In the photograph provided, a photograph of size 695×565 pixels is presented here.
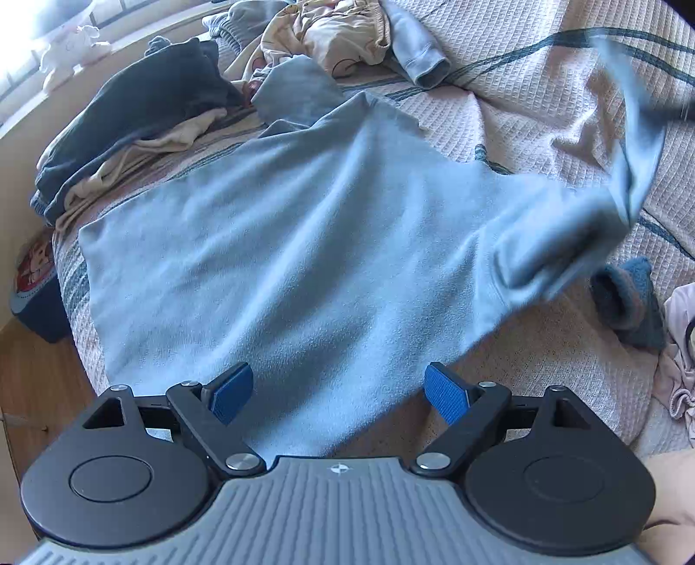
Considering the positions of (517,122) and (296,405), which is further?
(517,122)

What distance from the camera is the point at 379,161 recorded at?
0.946 feet

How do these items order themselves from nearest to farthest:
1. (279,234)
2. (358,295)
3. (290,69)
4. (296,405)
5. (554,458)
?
(554,458) → (296,405) → (358,295) → (279,234) → (290,69)

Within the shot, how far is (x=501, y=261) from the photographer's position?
0.196m

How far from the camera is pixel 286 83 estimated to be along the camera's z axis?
343 mm

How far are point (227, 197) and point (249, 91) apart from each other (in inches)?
8.71

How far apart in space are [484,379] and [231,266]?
0.190 metres

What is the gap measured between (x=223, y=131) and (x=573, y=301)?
417mm

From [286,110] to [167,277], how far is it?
0.823 feet

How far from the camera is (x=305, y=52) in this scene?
1.316 ft

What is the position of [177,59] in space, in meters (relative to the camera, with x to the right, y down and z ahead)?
(-0.203, -0.289, 0.290)

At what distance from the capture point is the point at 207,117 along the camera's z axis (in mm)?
344

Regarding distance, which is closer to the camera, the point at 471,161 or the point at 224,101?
the point at 471,161

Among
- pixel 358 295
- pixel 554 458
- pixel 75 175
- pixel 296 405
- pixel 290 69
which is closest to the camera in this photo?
pixel 554 458

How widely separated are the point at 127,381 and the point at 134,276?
0.286 feet

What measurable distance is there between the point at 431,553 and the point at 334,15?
593mm

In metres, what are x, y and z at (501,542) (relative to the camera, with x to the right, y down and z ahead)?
(0.026, 0.041, 0.036)

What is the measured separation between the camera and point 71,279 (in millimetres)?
254

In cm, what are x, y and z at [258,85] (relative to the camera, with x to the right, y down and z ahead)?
(-11.1, -28.2, 37.0)

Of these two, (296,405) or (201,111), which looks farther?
(201,111)

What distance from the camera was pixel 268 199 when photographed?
26.3cm

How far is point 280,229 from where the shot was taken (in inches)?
9.52

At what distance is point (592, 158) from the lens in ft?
0.874
